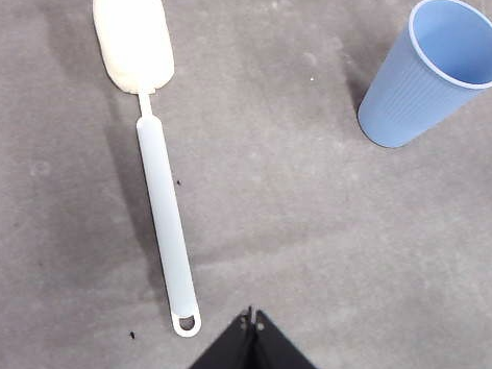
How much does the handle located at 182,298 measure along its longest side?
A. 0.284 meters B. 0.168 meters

B

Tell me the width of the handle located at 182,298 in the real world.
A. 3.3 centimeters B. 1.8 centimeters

B

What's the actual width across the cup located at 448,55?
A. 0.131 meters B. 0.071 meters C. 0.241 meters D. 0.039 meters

B

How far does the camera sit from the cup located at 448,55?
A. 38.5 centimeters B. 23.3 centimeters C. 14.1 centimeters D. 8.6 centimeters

A

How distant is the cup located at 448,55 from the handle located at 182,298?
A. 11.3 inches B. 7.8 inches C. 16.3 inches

A

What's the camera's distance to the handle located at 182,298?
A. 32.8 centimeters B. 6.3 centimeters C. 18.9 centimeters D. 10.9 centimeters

A

